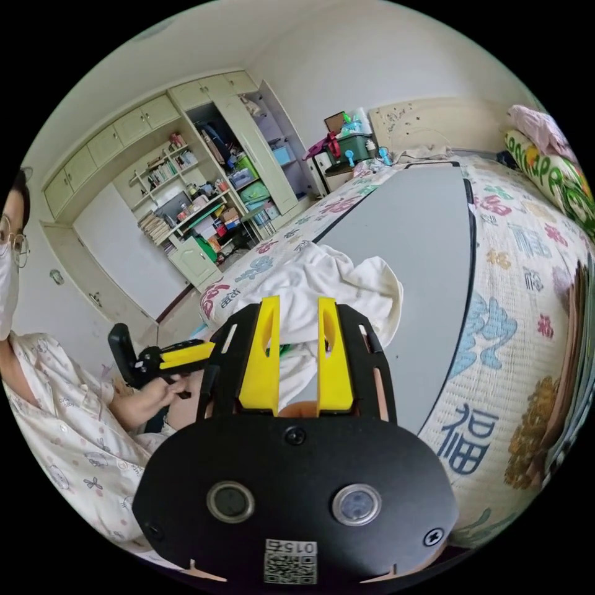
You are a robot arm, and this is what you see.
- Please tell me the depth of the spot at 349,389 as seen from the camera. Use cm. Roughly is fine.
= 6
- which of the spot at 217,361 and the spot at 142,294 does the camera see from farther away
= spot at 142,294
- is the camera less than 3cm away from the spot at 214,404
Answer yes or no.
= no
- Check if the spot at 427,302 is closer to camera than the spot at 154,235. Answer yes or no.
= yes
- i need the depth for the spot at 164,245
Use cm. Roughly is fine.
= 219
- Estimate how far the spot at 349,389 lies from the spot at 217,361 in the physical scene. Use cm. Roughly is fine.
= 6
